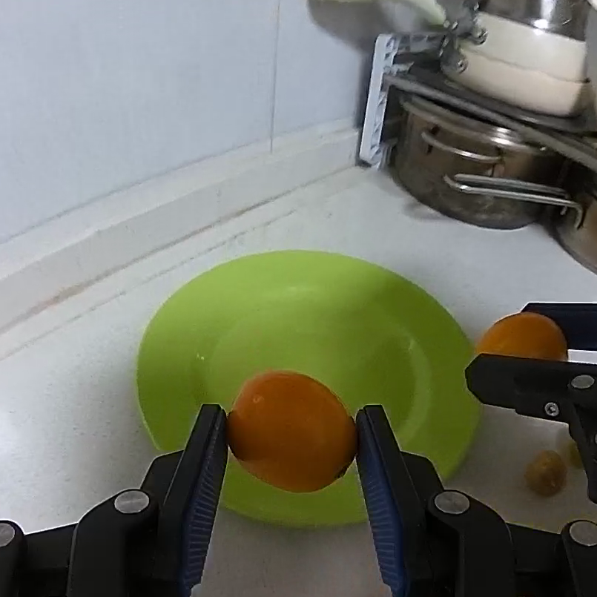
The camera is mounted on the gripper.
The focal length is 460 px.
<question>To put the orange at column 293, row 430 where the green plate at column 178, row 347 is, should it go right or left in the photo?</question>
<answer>left</answer>
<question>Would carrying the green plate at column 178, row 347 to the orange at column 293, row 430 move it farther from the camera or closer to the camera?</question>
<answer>closer</answer>
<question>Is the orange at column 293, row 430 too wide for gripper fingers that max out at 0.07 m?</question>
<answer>no</answer>
